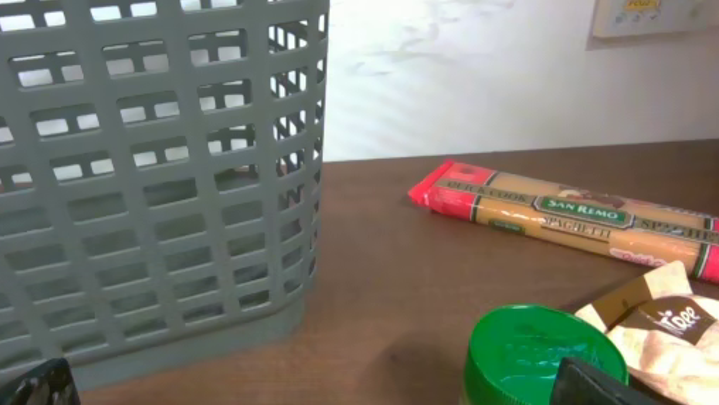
Lining my fingers up with the beige packet takes a sideways move of 9.2 in right.
To be in line with the green-lidded jar, the fingertips should slide 3.9 in right.
The beige packet lies ahead of the gripper tips, along the gripper axis, by 6.1 in.
Along the tool axis, the green-lidded jar sits beyond the tool tip by 4.0 in.
